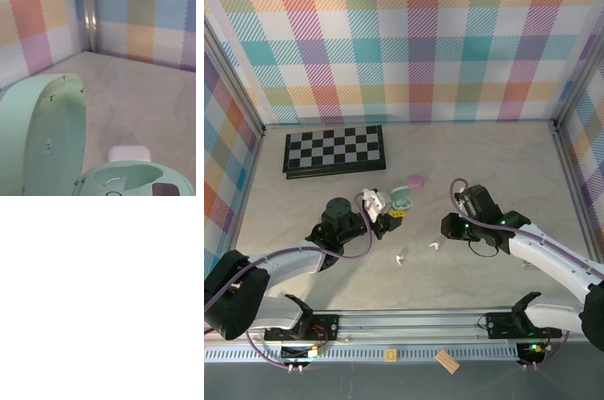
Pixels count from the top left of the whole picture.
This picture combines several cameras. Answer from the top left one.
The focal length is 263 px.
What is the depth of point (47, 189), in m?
0.073
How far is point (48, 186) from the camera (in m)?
0.074
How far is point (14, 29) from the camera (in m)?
0.595
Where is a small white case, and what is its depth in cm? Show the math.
Location: (129, 155)
Edges: (107, 153), (149, 153)
Span in pixels = 149 − 107 = 42 px
Real span ≈ 6.1 cm
Depth = focal length × real span / span in pixels = 263 × 6.1 / 42 = 38.2 cm
